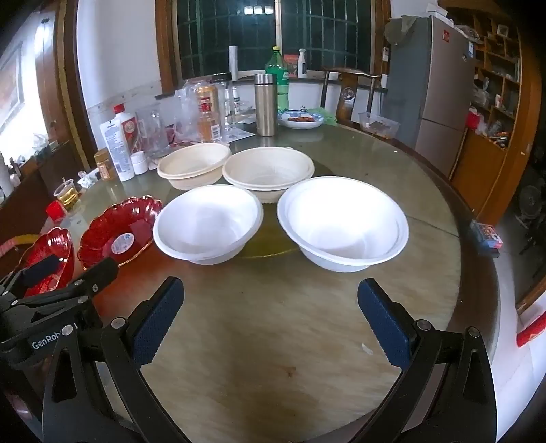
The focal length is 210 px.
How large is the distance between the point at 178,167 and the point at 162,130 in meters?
0.175

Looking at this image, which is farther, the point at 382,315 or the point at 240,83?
the point at 240,83

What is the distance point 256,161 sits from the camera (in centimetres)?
37.5

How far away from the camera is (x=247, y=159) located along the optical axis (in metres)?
0.366

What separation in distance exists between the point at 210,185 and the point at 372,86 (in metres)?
1.328

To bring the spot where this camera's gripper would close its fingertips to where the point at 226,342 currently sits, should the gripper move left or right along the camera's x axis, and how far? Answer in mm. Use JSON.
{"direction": "left", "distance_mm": 49}

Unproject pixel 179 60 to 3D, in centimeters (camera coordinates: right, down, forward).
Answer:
(-73.6, -131.3, 120.1)

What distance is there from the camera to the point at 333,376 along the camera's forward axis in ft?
0.542

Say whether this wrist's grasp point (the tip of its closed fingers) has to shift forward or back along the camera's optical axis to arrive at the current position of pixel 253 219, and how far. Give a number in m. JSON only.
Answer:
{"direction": "forward", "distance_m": 0.107}

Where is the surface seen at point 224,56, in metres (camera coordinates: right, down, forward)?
(-0.375, -1.347, 1.277)

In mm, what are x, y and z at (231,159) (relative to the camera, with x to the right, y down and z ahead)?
(-67, -107, 343)

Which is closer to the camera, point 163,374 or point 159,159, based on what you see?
point 163,374

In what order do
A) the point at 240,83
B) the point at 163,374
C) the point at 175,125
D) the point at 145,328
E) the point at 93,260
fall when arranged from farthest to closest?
the point at 240,83 → the point at 175,125 → the point at 93,260 → the point at 163,374 → the point at 145,328

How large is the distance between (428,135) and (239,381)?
164.3 cm

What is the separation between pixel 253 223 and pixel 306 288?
0.338ft

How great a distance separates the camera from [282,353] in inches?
7.42

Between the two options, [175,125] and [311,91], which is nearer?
[175,125]

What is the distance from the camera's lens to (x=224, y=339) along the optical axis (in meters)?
0.199

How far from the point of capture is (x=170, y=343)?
190 mm

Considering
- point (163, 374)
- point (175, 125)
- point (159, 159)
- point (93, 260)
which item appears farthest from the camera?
point (175, 125)

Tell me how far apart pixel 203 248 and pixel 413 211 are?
384 mm

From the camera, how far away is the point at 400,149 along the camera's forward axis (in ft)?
1.916

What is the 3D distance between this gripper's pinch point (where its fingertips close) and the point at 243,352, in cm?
12.0

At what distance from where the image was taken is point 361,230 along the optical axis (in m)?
0.266

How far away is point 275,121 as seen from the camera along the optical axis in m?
0.560

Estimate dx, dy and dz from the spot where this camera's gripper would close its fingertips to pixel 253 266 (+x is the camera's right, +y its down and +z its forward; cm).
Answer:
(-2.4, 2.1, 14.3)

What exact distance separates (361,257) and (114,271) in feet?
0.856
